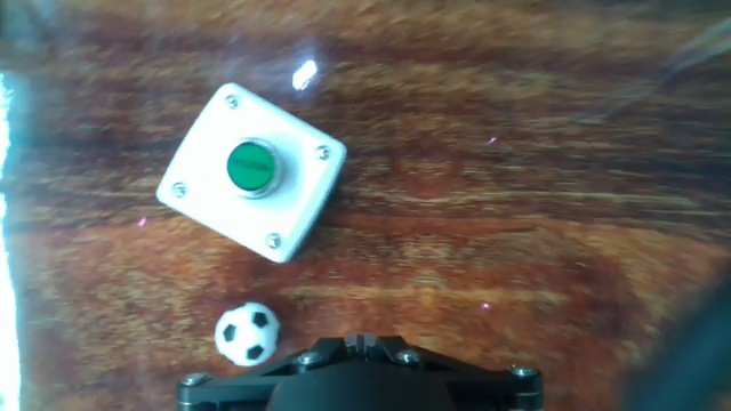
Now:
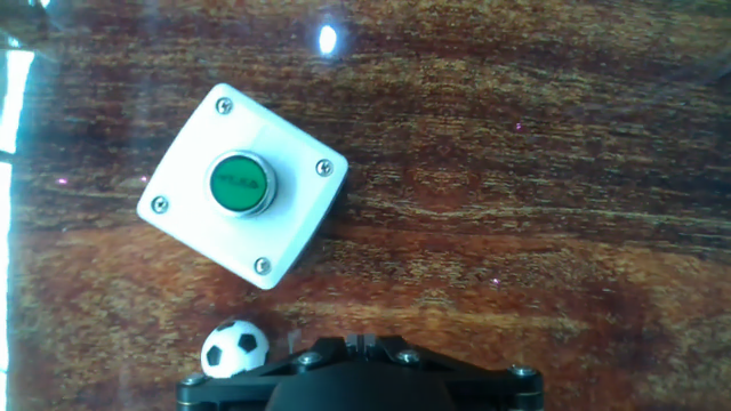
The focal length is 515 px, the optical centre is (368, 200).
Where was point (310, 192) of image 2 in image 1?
[312, 174]
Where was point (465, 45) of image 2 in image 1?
[437, 51]
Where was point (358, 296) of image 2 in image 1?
[357, 278]
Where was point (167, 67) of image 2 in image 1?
[171, 79]
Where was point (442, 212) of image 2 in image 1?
[429, 199]
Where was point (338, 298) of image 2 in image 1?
[339, 281]
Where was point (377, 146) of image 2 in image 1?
[366, 142]
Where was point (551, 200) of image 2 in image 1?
[525, 184]
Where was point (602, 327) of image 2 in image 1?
[580, 298]
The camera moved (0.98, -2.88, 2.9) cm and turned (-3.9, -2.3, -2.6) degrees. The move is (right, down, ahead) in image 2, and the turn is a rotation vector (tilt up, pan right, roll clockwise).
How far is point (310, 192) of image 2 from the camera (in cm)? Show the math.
In image 1: (312, 174)
Lens distortion: small
Corrected for the turn = (312, 174) rotated by (3.9, 2.3, 2.6) degrees = (335, 137)
Parallax in y = 137 − 192 = -55 px
Pixels from centre = 137 − 200 = -63 px
Depth = (focal length × move down − pixels from centre × move ahead) / parallax = (515 × (-2.88) − (-63) × 2.9) / (-55) = (-1483.2 − (-182.7)) / (-55) = -1300.5 / (-55) = 23.6 cm
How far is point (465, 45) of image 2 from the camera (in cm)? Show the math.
In image 1: (437, 51)
Lens distortion: small
Corrected for the turn = (437, 51) rotated by (3.9, 2.3, 2.6) degrees = (468, 15)
Parallax in y = 15 − 45 = -30 px
Pixels from centre = 15 − 200 = -185 px
Depth = (focal length × move down − pixels from centre × move ahead) / parallax = (515 × (-2.88) − (-185) × 2.9) / (-30) = (-1483.2 − (-536.5)) / (-30) = -946.7 / (-30) = 31.6 cm
